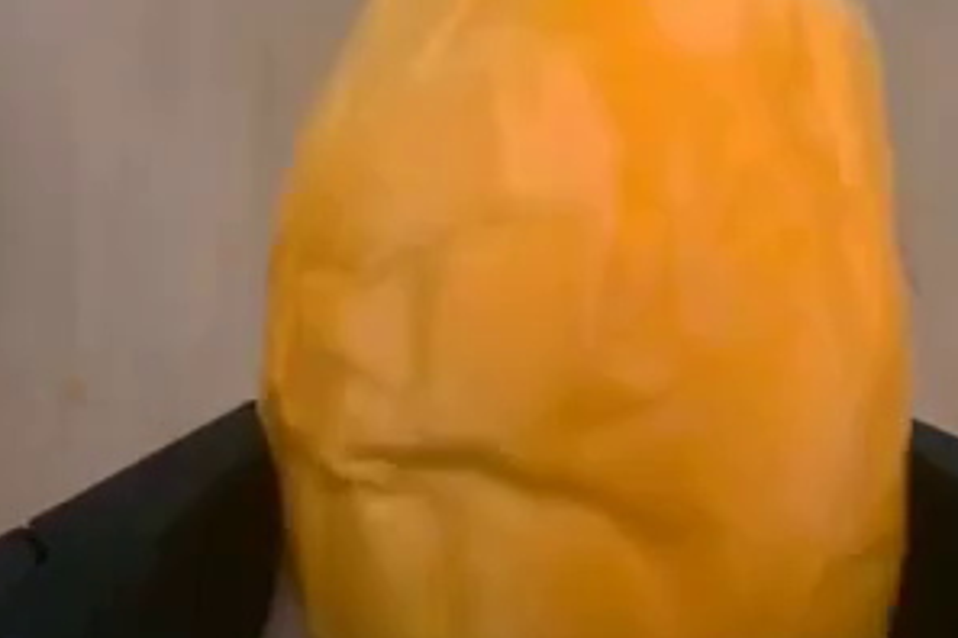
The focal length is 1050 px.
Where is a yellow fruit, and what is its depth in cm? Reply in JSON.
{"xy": [588, 356], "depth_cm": 8.0}
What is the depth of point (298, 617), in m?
0.11
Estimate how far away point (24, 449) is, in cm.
11.1
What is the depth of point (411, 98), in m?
0.09
